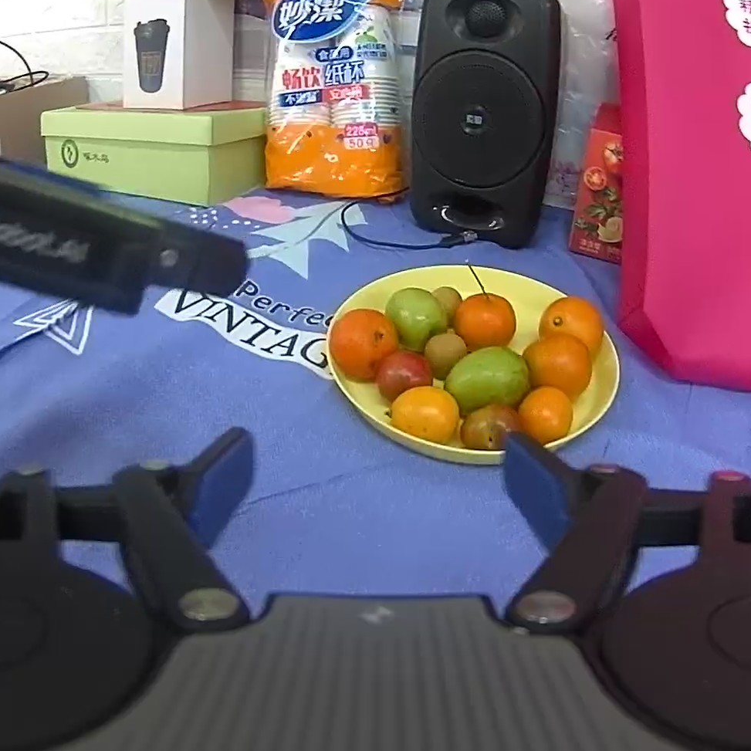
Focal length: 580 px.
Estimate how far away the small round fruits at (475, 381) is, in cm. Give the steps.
Actual span ~ 4.7 cm
Opposite edges: (446, 388), (528, 371)
Apparent span = sqrt((528 - 446)**2 + (388 - 371)**2) = 84 px
Depth = focal length * actual span / apparent span = 580 * 4.7 / 84 = 32.5 cm
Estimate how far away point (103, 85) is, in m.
0.77
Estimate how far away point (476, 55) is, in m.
0.45
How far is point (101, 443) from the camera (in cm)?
28.3
